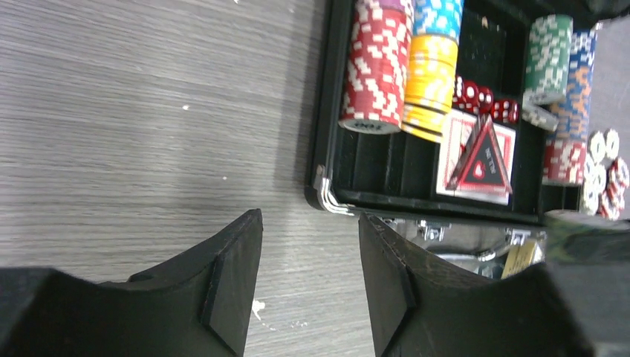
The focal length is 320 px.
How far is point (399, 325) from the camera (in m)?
0.077
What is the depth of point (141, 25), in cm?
17.0
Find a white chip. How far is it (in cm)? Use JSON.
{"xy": [596, 141], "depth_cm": 40.2}
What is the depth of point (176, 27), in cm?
17.8
